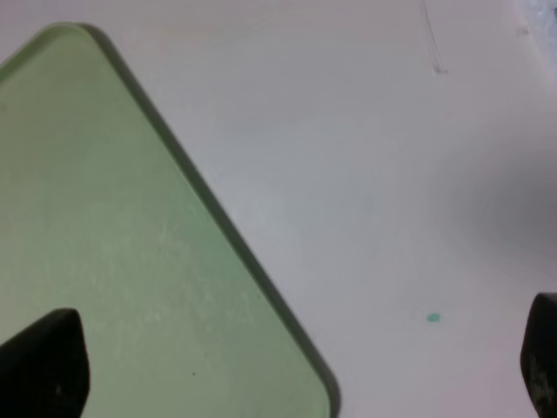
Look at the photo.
What is the depth value of the spot at (x=550, y=180), in centimetres? Round it. -> It's roughly 35cm from the lens.
farther from camera: the spot at (x=96, y=273) or the spot at (x=452, y=191)? -> I think the spot at (x=96, y=273).
Estimate the distance from the camera to the spot at (x=294, y=327). Use centimetres. Round it. -> I'd estimate 39cm.
Estimate depth: the spot at (x=294, y=279). Use centimetres. Round it. -> The spot at (x=294, y=279) sits about 39cm away.
Guess how far the spot at (x=281, y=23) is from the lens. Use centimetres. Round it. -> It's about 39cm away.
How far away does the spot at (x=108, y=166) sit from the point where this was shot, in centimetres? Round it. -> 42cm from the camera.
